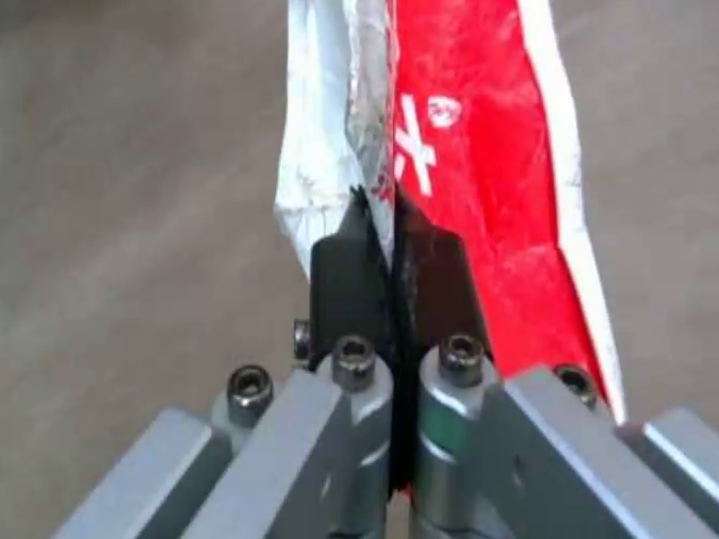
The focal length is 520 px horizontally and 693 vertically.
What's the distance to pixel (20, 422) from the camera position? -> 10.8 in
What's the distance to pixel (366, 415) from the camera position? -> 3.5 in
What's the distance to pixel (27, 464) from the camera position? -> 10.6 in
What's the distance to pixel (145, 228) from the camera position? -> 12.7 in
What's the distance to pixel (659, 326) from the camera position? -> 14.6 in
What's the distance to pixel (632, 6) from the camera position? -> 18.6 in
